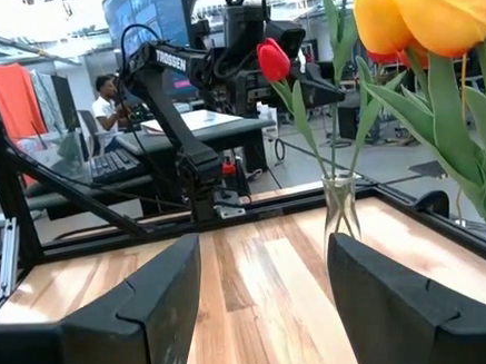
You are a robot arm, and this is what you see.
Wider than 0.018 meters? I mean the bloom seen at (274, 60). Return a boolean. True
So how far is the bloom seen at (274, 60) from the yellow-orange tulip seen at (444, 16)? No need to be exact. 0.29 meters.
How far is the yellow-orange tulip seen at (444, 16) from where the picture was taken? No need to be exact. 0.16 meters.
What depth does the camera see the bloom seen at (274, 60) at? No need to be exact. 0.43 meters.
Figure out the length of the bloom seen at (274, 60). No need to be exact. 0.05 meters.
